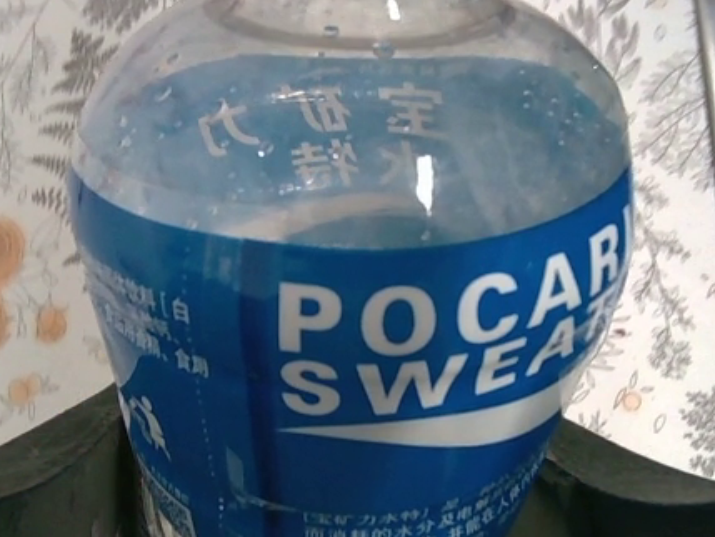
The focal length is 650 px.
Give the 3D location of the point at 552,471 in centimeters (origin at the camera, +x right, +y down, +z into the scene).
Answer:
(2.3, 2.4, 8.0)

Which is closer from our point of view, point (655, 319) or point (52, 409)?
point (655, 319)

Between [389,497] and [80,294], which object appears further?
[80,294]

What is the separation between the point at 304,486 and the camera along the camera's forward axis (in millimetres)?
60

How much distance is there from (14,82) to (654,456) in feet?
1.282

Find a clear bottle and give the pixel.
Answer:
(352,307)

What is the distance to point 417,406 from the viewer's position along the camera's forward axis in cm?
5.5

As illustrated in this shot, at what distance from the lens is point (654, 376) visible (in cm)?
29.9

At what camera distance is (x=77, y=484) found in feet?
0.245

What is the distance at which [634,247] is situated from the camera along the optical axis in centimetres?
31.2

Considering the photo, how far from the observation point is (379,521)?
0.062 metres

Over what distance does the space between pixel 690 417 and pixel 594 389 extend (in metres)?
0.041

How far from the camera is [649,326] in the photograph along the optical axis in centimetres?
30.4

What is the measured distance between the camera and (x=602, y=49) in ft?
1.093

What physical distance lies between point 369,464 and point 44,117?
36.9 cm

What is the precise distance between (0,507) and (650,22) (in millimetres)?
359

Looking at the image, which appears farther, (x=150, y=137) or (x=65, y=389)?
(x=65, y=389)

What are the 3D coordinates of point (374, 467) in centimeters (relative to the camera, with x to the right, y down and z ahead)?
(0.1, 1.8, 5.9)
